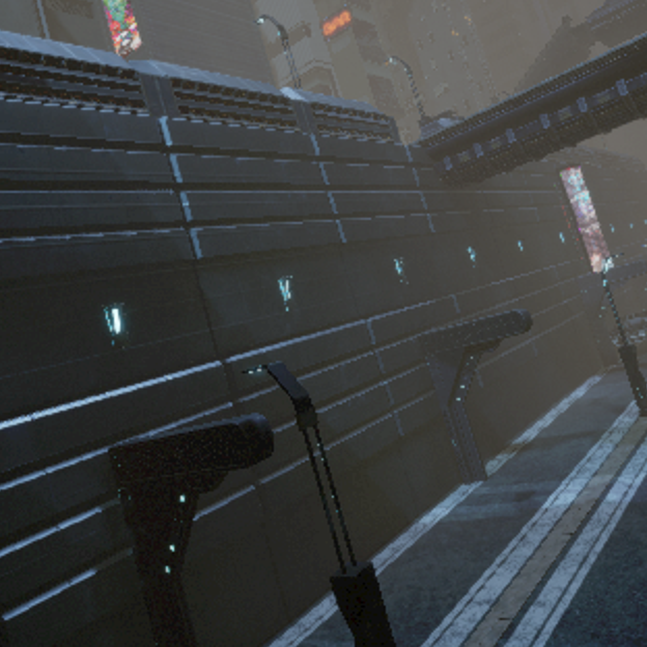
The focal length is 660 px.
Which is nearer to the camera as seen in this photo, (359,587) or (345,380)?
(359,587)

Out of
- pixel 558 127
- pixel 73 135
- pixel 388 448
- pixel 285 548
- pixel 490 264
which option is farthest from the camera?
pixel 490 264

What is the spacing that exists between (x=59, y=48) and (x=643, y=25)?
44120 mm

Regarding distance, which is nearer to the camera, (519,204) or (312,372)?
(312,372)

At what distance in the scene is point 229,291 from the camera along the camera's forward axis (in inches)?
635

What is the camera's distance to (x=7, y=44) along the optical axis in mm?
13232

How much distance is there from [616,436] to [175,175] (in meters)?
16.5

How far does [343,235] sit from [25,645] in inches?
520

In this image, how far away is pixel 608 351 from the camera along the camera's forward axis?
36.2 metres

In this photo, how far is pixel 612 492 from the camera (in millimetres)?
17556

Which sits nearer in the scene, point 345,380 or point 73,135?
point 73,135

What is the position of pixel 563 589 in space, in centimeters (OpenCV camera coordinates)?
(451, 493, 1323)

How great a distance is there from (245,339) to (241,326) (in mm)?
318

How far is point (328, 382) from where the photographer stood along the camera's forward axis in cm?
1794

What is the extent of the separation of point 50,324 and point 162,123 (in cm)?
584

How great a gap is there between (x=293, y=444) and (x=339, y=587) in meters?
6.60

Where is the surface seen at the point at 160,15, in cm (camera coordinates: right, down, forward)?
(-829, -1576, 3212)

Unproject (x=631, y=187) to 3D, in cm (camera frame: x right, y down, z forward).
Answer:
(2532, -1143, 5421)

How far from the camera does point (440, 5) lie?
2812 inches

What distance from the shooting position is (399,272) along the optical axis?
22.5m

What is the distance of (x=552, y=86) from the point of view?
76.7 feet

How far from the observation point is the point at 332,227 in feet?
64.9

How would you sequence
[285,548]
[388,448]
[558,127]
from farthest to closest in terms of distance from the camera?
[558,127] > [388,448] > [285,548]
